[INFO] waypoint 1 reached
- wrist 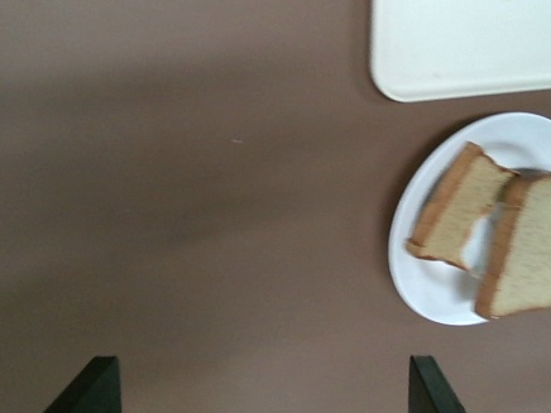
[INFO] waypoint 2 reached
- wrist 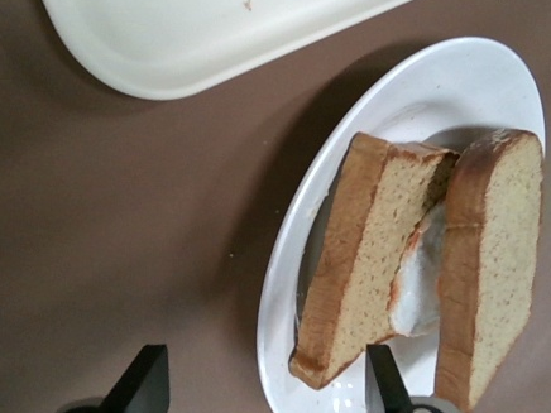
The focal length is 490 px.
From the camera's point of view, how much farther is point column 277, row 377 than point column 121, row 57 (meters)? 0.064
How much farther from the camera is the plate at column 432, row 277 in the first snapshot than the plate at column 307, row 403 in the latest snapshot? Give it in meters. 0.239
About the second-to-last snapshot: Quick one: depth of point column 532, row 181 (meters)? 0.429
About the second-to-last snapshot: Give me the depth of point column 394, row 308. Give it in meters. 0.504
